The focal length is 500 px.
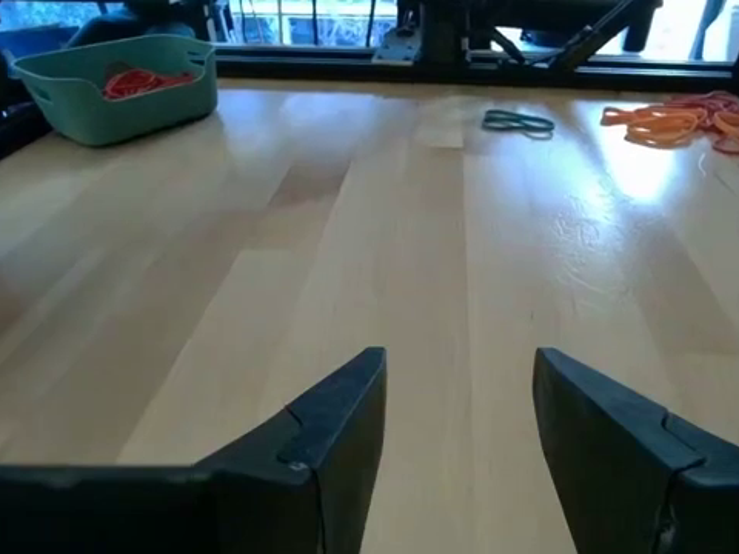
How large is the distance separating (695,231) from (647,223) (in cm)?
3.0

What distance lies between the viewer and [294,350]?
24.3 centimetres

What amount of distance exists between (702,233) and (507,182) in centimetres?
13.8

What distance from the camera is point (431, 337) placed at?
24.5 cm

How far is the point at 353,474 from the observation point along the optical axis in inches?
2.92

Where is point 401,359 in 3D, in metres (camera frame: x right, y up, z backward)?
(0.015, -0.039, -0.234)

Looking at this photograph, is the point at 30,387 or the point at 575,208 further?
the point at 575,208

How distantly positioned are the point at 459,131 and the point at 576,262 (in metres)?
0.213

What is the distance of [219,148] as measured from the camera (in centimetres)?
44.0

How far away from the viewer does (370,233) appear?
0.323 m

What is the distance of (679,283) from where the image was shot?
269mm

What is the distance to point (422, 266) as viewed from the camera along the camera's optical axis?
0.291 metres

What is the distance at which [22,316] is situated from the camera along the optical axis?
0.890 ft

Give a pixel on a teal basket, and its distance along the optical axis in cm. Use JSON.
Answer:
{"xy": [119, 85], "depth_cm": 46.4}

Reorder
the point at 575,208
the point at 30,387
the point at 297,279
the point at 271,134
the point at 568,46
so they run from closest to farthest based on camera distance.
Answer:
the point at 30,387 → the point at 297,279 → the point at 575,208 → the point at 271,134 → the point at 568,46

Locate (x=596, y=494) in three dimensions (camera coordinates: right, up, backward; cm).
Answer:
(3.6, -3.4, -7.4)

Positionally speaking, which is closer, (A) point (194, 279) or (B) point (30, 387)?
(B) point (30, 387)

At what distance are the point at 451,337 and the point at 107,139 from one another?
0.356 metres
